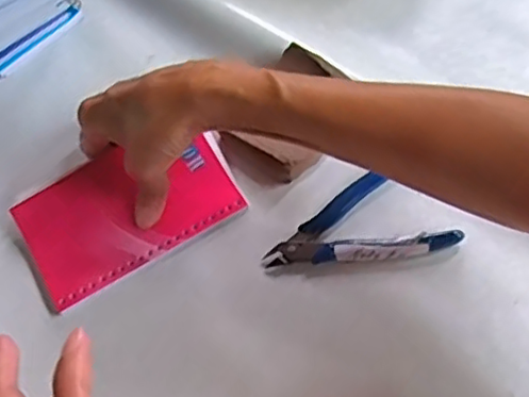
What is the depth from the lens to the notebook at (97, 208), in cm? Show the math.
Opposite edges: (30, 262), (221, 154)
Real span across the view ≈ 14.2 cm
Apparent span = √((221 - 30)² + (262 - 154)²) = 219 px
Focal length ≈ 670 px
Distance = focal length · real span / apparent span = 670 · 14.2 / 219 = 43.4 cm
